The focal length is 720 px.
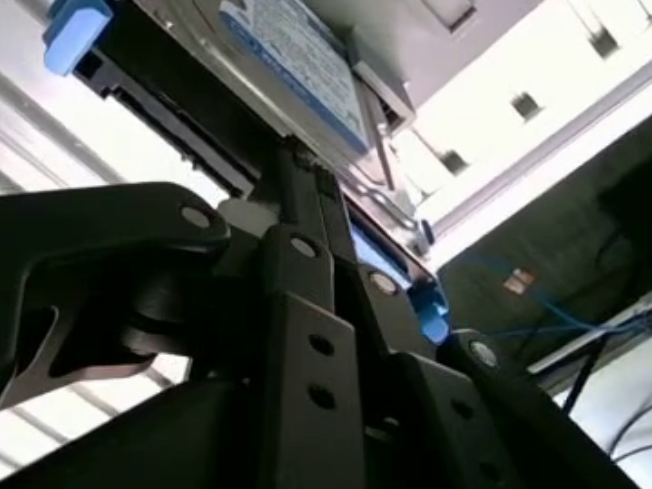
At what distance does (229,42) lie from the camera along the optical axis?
0.17 m

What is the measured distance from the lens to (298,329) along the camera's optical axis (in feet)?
0.31

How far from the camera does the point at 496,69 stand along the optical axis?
32.0cm

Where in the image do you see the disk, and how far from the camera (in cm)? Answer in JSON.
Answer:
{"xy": [264, 48], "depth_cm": 19.0}

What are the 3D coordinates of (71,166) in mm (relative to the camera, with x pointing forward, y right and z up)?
(328, -120, 37)

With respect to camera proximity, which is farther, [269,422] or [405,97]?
[405,97]

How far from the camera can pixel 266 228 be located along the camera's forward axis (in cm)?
13.1

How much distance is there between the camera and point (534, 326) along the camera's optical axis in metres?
1.47

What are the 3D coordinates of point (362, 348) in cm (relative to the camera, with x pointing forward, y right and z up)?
(11.2, 0.5, -1.6)

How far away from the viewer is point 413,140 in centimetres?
33.6

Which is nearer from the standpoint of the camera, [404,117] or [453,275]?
[404,117]

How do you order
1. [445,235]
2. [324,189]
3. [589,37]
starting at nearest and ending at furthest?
[324,189]
[589,37]
[445,235]

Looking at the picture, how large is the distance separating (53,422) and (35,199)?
359 millimetres

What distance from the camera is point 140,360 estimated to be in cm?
10.7

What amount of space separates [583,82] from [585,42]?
1.8 centimetres

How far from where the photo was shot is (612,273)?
4.633 feet

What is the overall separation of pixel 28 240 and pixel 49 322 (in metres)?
0.01

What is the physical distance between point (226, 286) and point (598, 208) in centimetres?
132.5
